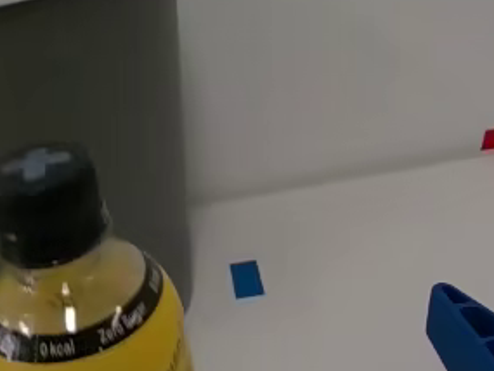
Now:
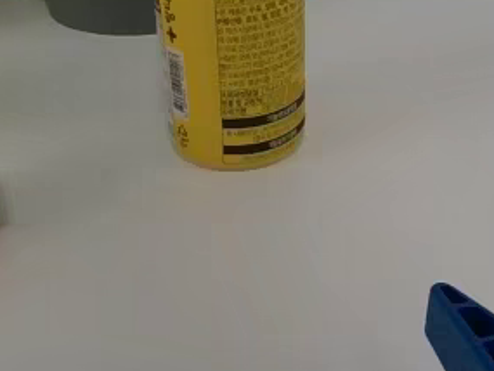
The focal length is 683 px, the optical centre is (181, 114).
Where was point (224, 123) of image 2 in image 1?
out of view
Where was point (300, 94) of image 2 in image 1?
out of view
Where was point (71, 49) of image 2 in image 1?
out of view
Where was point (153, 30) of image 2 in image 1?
out of view
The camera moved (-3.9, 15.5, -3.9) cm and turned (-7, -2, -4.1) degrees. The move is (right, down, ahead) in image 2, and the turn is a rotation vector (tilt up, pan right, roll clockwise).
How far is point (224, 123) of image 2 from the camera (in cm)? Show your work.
Same point in image 1: out of view, so can't triangulate
Estimated depth ≈ 28.3 cm
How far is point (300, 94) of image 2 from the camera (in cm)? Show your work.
Same point in image 1: out of view, so can't triangulate
Estimated depth ≈ 29.5 cm
